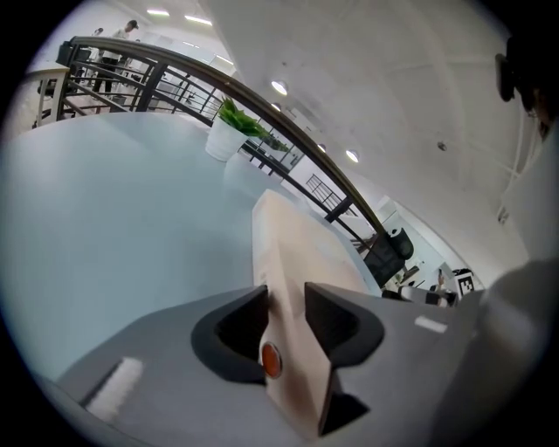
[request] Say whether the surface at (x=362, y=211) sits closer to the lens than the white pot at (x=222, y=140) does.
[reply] no
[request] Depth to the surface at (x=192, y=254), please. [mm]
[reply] 122 mm
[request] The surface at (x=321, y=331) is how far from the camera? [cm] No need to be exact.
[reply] 7 cm
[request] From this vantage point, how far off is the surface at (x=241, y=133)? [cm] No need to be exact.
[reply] 28 cm
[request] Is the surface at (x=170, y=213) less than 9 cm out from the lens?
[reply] no
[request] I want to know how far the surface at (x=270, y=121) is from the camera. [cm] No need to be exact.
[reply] 53 cm
